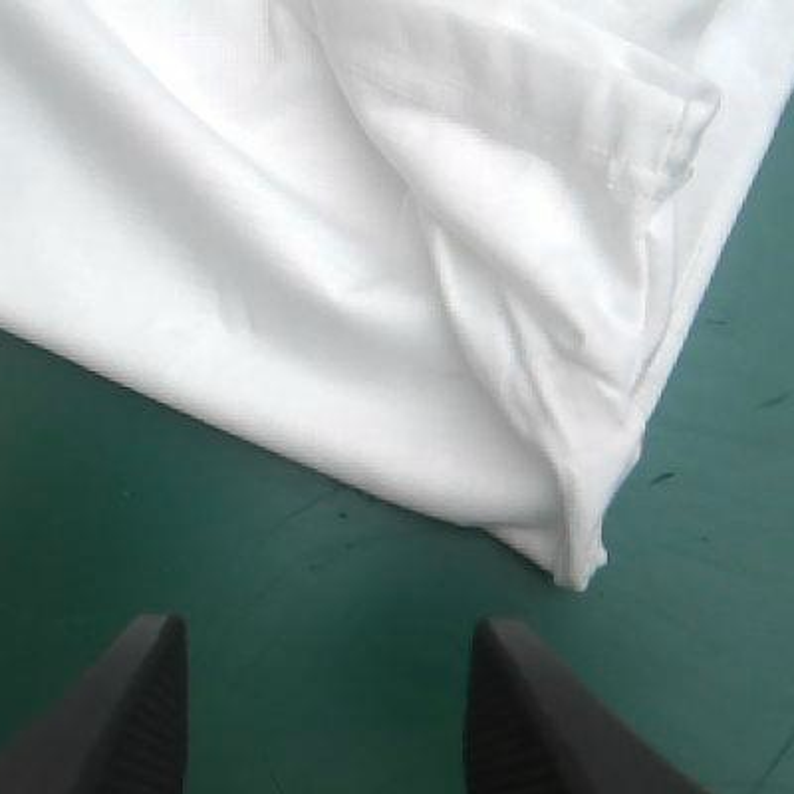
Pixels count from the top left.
[INFO] L/R offset from the fingertips to the white cloth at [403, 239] (inches; positive means left): -0.8
[INFO] axial distance tip to the white cloth (inches): 5.8
[INFO] Camera frame vertical offset sign from the tool axis for the white cloth: up
